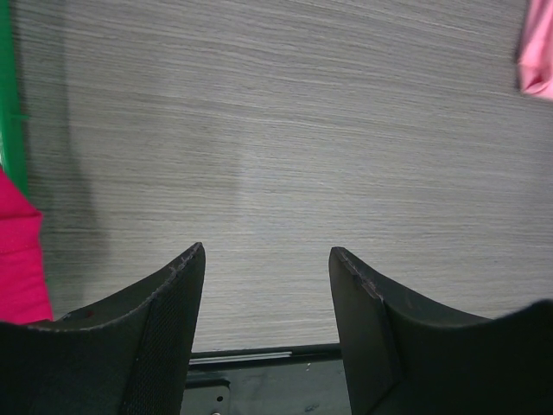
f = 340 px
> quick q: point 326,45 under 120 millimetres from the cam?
No
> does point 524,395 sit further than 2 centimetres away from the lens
Yes
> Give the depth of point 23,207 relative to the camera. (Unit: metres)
0.201 metres
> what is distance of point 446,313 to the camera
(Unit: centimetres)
7.6 centimetres
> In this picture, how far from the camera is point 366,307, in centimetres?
9.4 centimetres
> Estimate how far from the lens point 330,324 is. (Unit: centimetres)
35.8 centimetres
